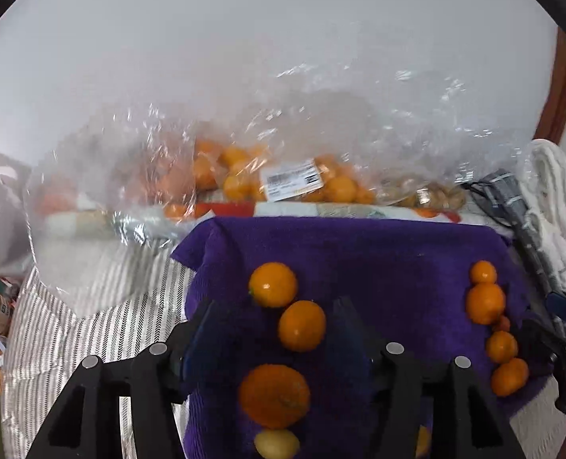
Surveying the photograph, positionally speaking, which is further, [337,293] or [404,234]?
[404,234]

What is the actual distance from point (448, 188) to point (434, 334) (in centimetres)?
21.5

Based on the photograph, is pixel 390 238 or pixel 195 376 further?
pixel 390 238

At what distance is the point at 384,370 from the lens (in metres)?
0.066

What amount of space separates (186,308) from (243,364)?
52mm

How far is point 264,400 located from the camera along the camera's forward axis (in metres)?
0.108

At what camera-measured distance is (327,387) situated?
13.9 centimetres

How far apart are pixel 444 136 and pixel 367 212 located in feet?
0.532

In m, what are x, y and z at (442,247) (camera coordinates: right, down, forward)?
(0.174, 0.018, 0.225)

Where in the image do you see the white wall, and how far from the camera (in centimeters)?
[241, 42], 21.4 centimeters

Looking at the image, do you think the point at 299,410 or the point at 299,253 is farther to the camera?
the point at 299,253

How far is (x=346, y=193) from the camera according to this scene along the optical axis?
24.5cm

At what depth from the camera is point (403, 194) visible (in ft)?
0.871

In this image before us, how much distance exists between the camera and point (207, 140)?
0.251 meters

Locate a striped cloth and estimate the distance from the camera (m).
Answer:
(104, 337), 0.144 m

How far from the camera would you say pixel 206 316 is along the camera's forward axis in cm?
9.3

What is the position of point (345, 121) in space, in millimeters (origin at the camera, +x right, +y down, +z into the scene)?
(72, -123, 254)

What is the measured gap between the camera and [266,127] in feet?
0.761

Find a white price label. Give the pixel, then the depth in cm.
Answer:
[291, 179], 24.5 cm

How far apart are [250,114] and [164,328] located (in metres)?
0.232
